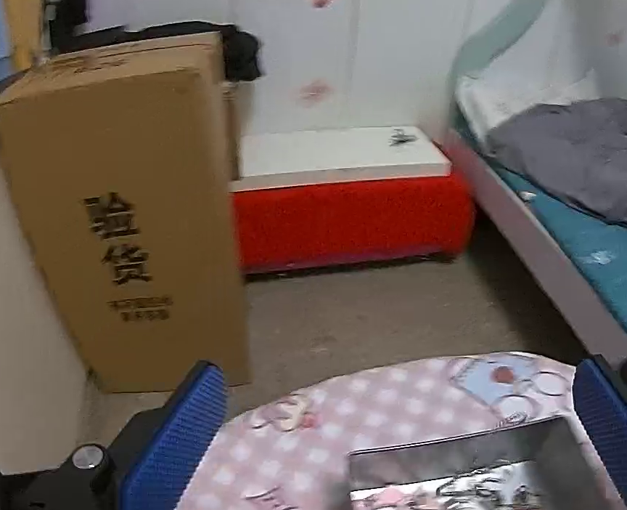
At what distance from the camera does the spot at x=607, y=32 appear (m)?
approximately 1.349 m
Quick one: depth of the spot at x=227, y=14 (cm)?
approximately 124.2 cm
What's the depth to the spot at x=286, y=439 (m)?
approximately 0.310 m
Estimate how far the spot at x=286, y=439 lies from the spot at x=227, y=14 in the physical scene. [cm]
approximately 130.3 cm
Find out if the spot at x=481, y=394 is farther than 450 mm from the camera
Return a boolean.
false
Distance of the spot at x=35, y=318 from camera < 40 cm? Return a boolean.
false
